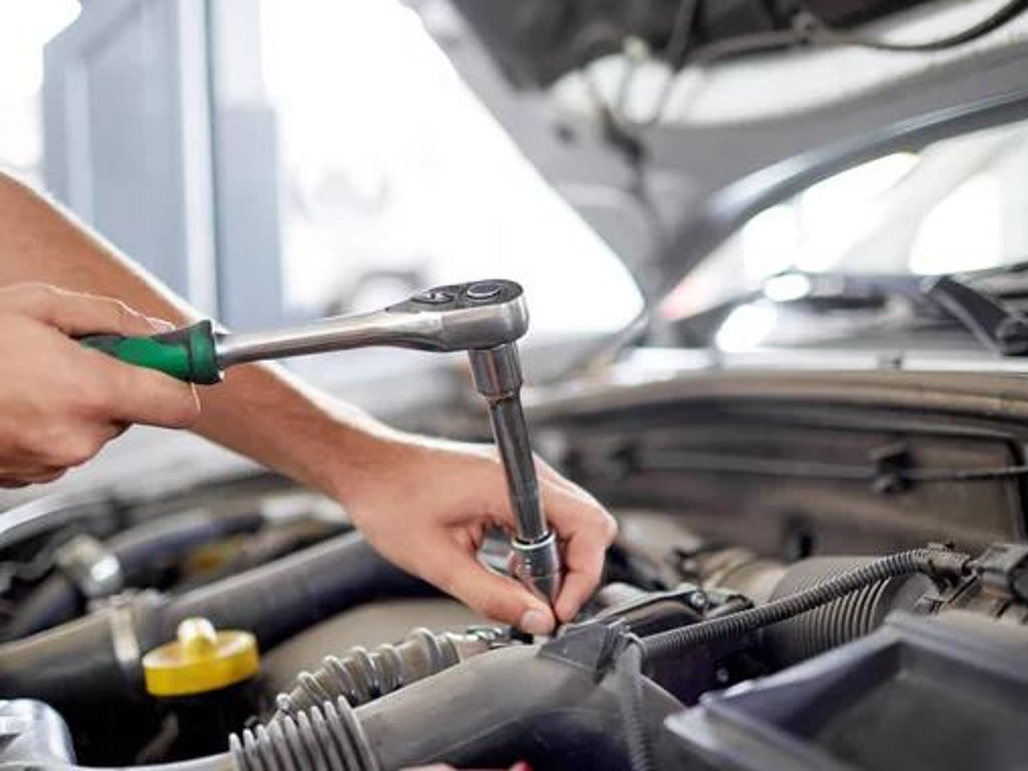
* **est. distance the yellow oil cap at (x=199, y=660) to the black rubber hose at (x=156, y=622):** 4 inches
